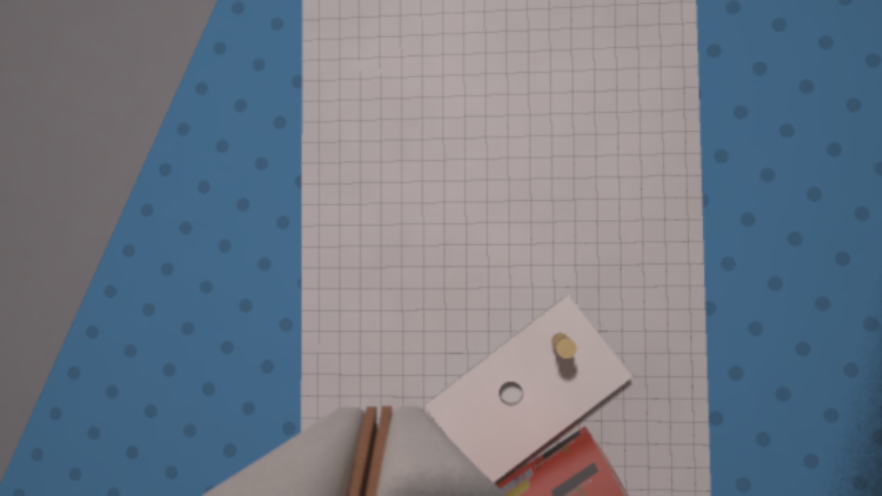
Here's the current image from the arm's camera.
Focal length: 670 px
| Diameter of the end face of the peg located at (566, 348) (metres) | 0.011 m |
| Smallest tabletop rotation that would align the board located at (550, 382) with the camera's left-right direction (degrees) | 38° |
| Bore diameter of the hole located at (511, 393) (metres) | 0.016 m |
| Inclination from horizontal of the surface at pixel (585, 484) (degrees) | 90° |
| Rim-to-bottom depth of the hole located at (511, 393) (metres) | 0.014 m |
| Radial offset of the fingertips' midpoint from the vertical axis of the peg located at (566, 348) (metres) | 0.054 m |
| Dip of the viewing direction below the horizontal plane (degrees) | 84° |
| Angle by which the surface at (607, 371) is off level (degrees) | 0° |
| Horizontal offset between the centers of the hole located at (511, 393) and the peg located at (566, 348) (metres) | 0.046 m |
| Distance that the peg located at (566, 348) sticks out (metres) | 0.045 m |
